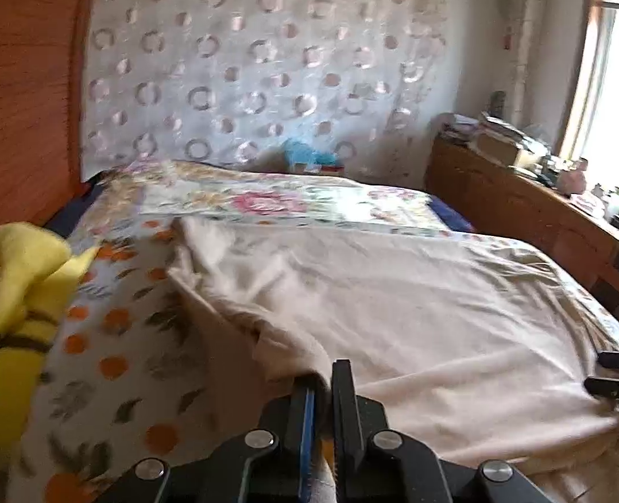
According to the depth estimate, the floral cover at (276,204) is 121 centimeters from the camera.
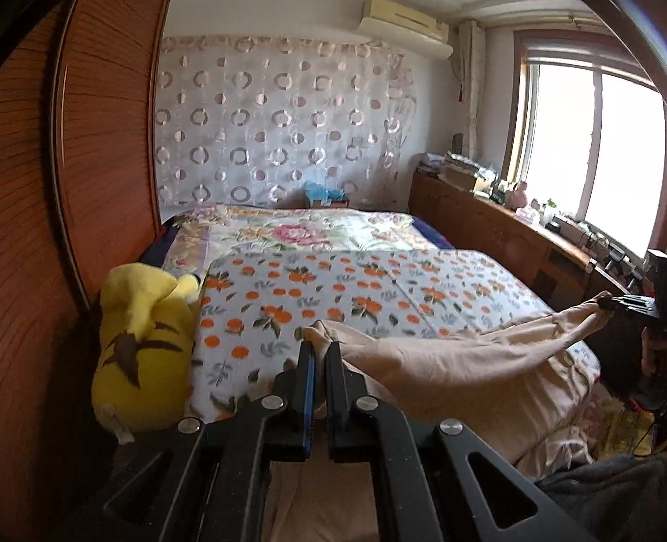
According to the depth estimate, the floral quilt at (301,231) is 128 centimeters from the camera.
